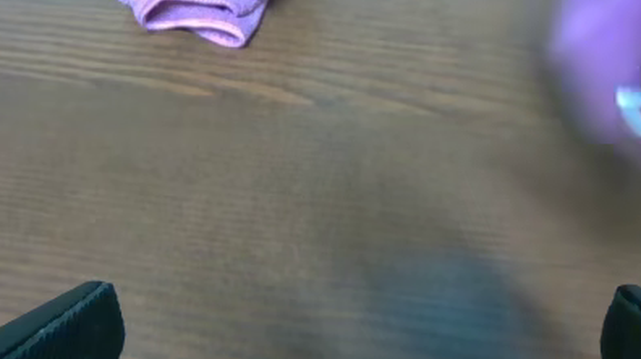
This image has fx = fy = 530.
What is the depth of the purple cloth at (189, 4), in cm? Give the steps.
Real size ≈ 9.5 cm
Opposite edges: (122, 1), (265, 9)
Apparent size = sqrt((265 - 122)^2 + (9 - 1)^2) = 143 px
Distance = focal length * real size / apparent size = 530 * 9.5 / 143 = 35.2 cm
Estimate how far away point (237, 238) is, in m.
0.253
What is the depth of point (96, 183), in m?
0.270
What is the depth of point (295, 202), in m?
0.269
